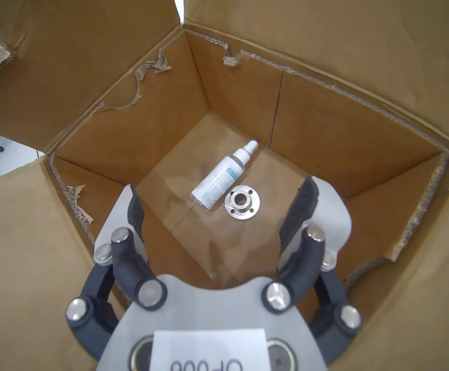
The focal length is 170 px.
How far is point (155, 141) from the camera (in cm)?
28.6
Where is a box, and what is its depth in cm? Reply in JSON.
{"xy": [350, 116], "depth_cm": 13.9}
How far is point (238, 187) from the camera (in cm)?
28.1
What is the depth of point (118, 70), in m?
0.184
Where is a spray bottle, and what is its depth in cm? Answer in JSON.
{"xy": [221, 177], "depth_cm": 25.9}
